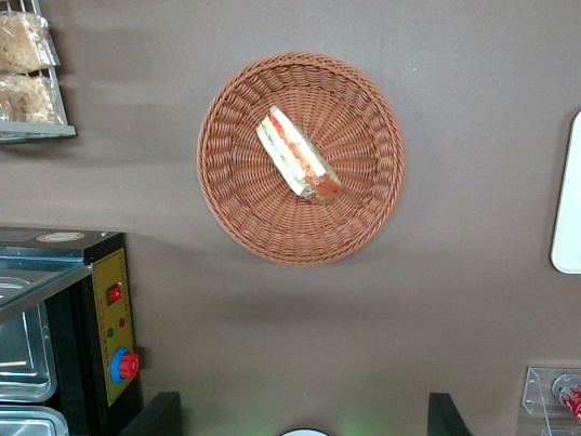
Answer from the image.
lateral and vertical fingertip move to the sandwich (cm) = 4 to the left, then 13 up
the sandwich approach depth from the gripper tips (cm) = 40
